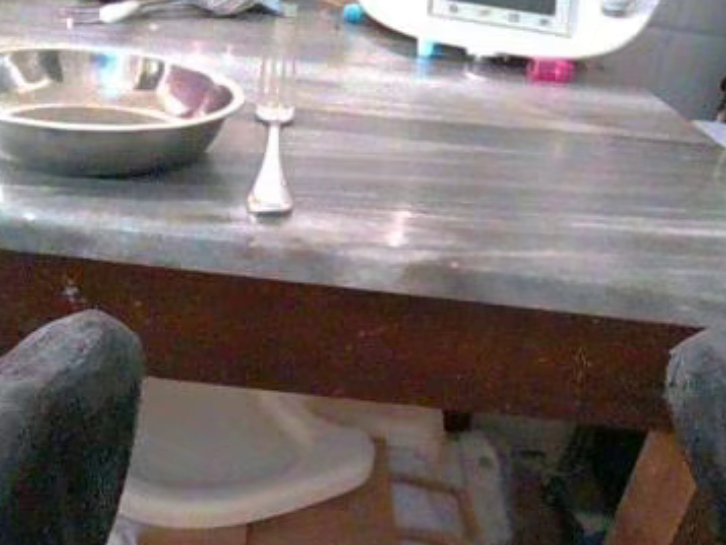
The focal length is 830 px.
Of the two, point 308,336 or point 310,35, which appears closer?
point 308,336

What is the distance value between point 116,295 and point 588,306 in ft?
0.674

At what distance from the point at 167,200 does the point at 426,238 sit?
113mm

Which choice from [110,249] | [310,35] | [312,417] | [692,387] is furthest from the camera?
[312,417]

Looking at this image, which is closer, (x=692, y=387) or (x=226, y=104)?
(x=692, y=387)

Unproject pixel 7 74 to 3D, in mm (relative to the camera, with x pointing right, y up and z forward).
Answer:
(-179, 99, 411)

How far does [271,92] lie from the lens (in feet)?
1.768

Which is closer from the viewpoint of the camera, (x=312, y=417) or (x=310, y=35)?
(x=310, y=35)

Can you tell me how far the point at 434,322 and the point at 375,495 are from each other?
0.546 m

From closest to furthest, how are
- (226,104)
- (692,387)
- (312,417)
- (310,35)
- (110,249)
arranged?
(692,387)
(110,249)
(226,104)
(310,35)
(312,417)

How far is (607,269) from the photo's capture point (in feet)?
1.179

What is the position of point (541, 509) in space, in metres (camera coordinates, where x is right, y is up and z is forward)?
(0.238, -0.317, 1.099)

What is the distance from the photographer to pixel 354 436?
2.935 ft

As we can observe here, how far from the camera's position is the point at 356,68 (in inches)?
25.23

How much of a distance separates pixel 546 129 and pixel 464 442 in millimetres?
669

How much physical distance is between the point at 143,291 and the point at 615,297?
0.204 meters

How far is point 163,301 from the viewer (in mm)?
362

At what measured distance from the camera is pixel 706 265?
1.241ft

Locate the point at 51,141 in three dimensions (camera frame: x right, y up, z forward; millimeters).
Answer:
(-130, 55, 343)

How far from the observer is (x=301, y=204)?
0.376 meters

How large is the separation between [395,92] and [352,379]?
267 millimetres

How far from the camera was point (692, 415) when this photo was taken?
0.096 m

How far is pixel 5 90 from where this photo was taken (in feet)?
1.334
